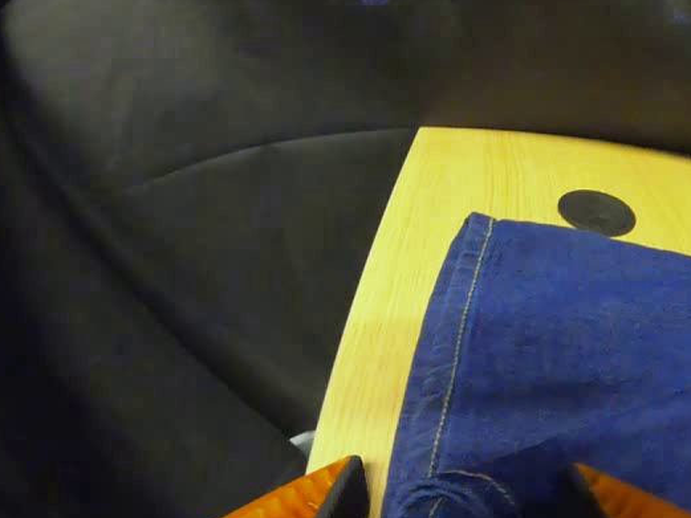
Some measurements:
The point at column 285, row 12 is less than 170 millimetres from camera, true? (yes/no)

no

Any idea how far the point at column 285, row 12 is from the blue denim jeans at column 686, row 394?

approximately 385 millimetres

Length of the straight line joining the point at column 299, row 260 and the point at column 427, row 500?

approximately 392 millimetres

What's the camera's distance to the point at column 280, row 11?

approximately 285 millimetres

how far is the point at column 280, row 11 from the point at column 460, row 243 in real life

approximately 256 millimetres

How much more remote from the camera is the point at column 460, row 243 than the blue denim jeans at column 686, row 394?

approximately 102 millimetres

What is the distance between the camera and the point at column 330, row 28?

approximately 291 millimetres

